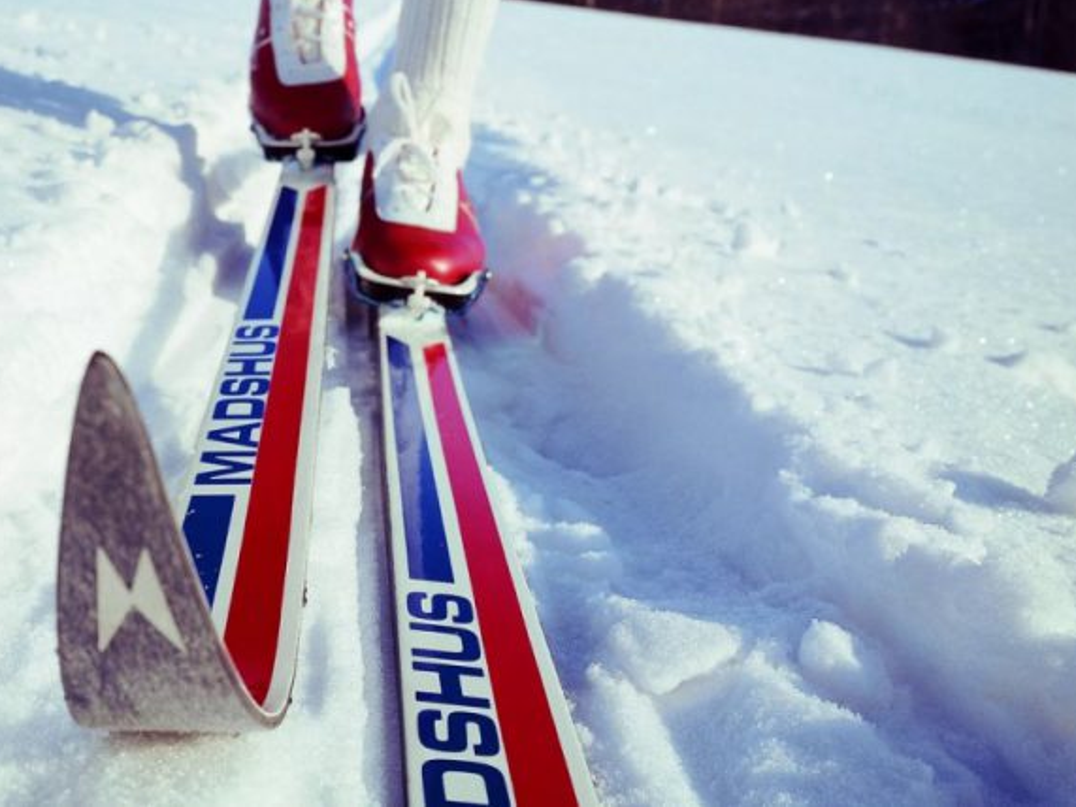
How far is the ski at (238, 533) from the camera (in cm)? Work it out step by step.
Edges: (285, 164), (242, 730)
Physical span: about 17.4 cm
Span in the image = sqrt((285 - 242)^2 + (730 - 164)^2) = 568 px
Focal length: about 1060 px
Distance from the camera = focal length * physical span / span in the image = 1060 * 17.4 / 568 = 32.5 cm
